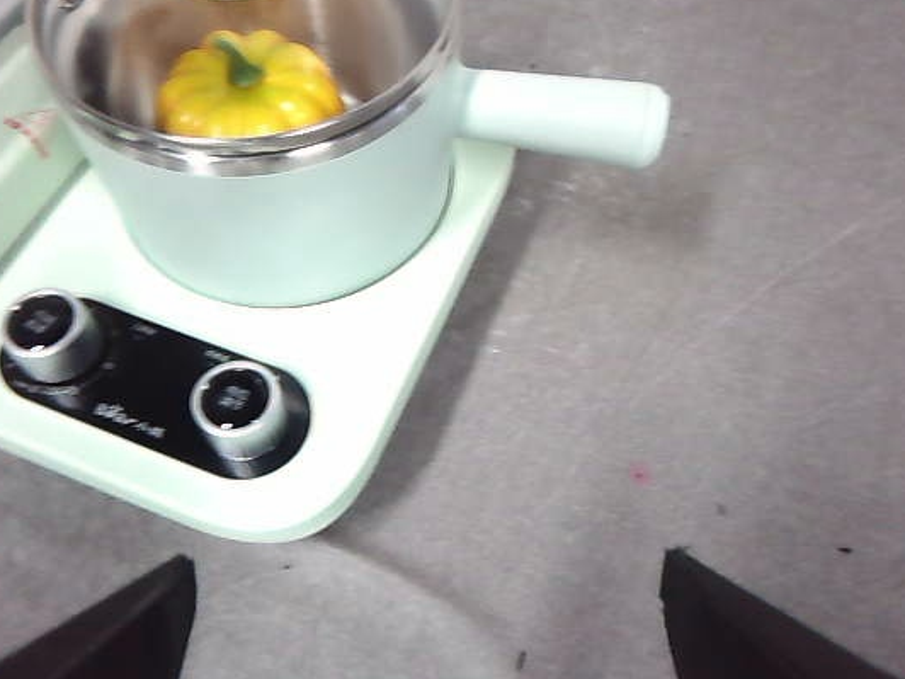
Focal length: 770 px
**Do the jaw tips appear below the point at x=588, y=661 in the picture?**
no

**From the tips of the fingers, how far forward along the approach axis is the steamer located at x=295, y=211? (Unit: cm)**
17.9 cm

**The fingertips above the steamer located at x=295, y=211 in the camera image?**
no

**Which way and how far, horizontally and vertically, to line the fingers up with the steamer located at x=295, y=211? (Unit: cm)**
4.8 cm to the left / 3.3 cm up

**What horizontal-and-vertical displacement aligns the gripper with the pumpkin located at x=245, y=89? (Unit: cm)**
7.4 cm to the left / 7.4 cm up

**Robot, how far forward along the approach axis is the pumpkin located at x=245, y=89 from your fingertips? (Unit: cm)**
23.8 cm

